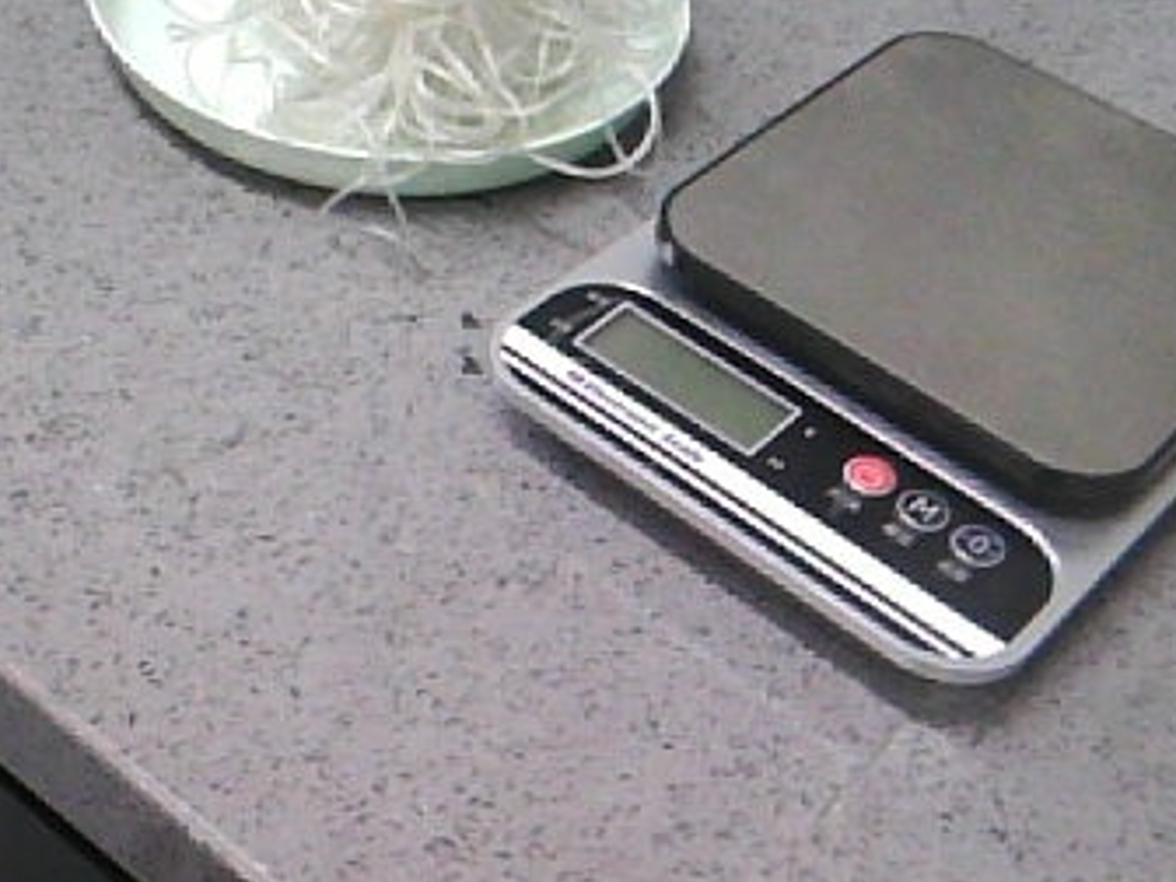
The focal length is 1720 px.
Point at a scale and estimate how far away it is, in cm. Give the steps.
Pixel: (925, 348)
Edge pixels: (742, 144), (1150, 523)
Apparent size = sqrt((1150 - 742)**2 + (523 - 144)**2) = 557 px
Real size ~ 14.2 cm
Distance = focal length * real size / apparent size = 1720 * 14.2 / 557 = 43.8 cm
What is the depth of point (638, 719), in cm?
37.7
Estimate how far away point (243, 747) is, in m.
0.364
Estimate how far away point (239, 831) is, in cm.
35.1
